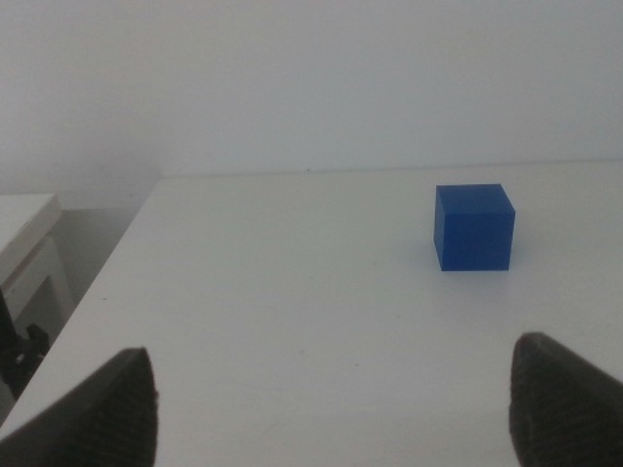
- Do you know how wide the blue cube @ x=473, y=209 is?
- Somewhere near 2.3 inches.
